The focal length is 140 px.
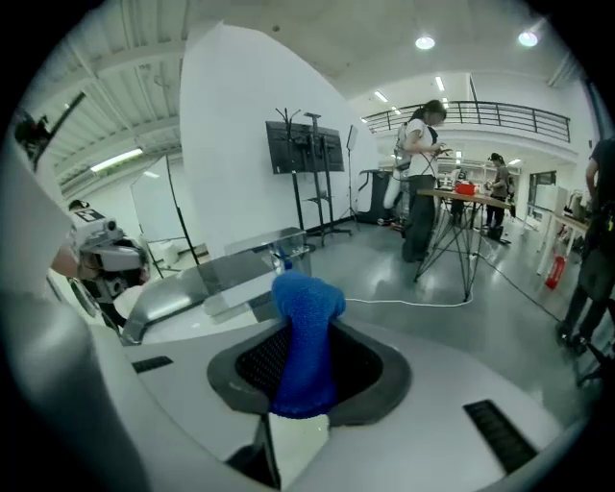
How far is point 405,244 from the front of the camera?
4.476ft

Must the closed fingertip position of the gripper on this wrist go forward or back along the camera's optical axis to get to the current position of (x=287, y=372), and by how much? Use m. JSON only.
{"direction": "back", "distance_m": 0.025}

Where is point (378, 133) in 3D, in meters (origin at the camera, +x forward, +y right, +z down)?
(4.059, 2.369, -4.136)

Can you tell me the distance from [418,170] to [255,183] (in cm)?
175.7

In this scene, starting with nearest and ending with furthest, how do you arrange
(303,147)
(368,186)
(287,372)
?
(287,372) < (303,147) < (368,186)

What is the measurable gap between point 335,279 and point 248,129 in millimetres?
1932

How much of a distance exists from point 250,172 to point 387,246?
194.4 centimetres

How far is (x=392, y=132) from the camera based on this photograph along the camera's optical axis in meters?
3.709

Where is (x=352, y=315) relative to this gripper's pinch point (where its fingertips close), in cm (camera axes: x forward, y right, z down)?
(79.5, 28.0, 38.7)

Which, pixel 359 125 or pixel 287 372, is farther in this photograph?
pixel 359 125

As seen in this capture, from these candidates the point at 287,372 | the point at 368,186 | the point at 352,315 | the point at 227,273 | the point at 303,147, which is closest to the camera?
the point at 287,372

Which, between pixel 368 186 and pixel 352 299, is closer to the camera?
pixel 352 299

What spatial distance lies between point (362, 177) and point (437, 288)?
2.288 metres

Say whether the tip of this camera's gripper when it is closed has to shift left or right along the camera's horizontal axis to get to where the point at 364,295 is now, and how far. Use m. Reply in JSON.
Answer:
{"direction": "right", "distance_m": 0.419}

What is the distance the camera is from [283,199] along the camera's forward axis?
197.2 centimetres

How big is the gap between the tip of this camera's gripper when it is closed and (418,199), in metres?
1.477

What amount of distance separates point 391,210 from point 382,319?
2.341 m

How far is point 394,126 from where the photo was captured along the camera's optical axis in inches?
149.77

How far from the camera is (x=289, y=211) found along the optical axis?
2097 mm

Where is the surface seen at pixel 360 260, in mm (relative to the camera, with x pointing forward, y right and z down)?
(1524, 538, 121)

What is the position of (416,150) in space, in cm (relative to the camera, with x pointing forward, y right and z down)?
(93.1, 89.7, -84.7)

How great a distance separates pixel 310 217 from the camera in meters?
2.376

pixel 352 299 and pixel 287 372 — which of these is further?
pixel 352 299

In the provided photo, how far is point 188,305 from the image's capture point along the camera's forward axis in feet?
1.007

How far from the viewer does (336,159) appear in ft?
6.402

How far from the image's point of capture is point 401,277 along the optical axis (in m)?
1.175

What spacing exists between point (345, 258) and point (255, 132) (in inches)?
72.95
